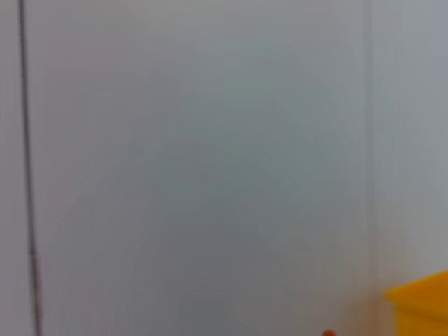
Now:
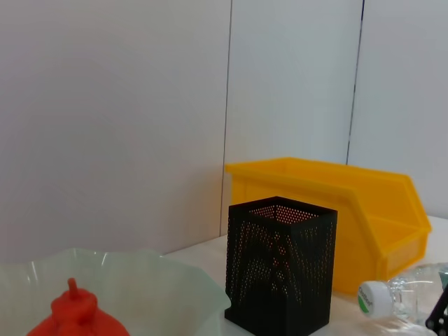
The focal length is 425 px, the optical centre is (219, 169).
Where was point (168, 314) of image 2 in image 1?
out of view
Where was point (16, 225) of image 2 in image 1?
out of view
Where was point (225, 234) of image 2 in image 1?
out of view
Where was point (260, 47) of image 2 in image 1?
[362, 160]
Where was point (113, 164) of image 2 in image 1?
[223, 306]
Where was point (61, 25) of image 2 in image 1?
[179, 171]
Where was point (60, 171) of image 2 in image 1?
[172, 323]
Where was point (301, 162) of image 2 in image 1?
[420, 288]
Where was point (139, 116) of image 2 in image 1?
[248, 250]
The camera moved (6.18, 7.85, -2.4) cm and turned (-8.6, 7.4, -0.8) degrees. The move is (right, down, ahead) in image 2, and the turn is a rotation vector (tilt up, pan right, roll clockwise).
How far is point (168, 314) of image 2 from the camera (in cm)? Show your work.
Match in image 1: out of view, so can't triangulate
Depth ≈ 37.1 cm
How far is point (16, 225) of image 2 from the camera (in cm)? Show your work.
Match in image 1: out of view, so can't triangulate
Depth ≈ 40.3 cm
